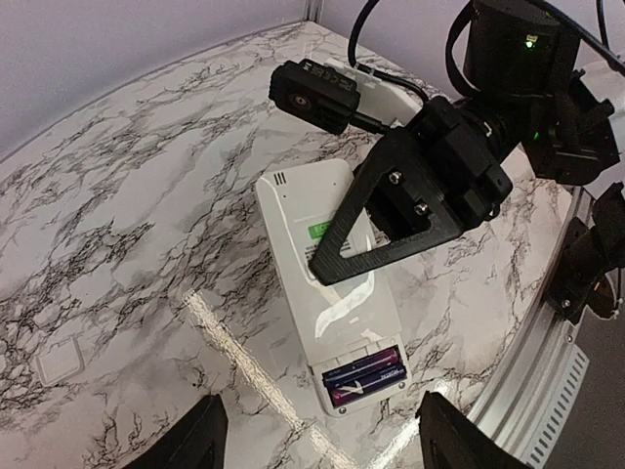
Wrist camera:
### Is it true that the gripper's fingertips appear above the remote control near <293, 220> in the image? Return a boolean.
false

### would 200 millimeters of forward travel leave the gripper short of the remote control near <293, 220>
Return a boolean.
false

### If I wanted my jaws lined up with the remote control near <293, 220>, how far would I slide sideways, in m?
left: 0.014 meters

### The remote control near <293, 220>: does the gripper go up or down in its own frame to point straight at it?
up

